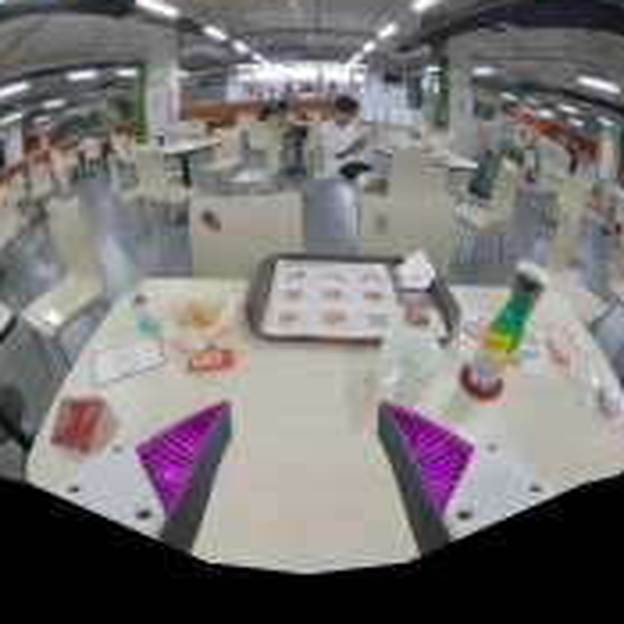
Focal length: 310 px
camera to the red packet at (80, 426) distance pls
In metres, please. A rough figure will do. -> ~0.34 m.
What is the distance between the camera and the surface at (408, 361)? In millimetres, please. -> ~485 mm.
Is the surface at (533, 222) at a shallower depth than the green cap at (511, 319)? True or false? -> False.
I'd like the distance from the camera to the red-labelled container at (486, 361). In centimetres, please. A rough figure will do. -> ~42 cm.
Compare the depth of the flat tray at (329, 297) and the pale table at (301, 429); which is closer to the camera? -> The pale table.
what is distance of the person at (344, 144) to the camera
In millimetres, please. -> ~2368 mm.
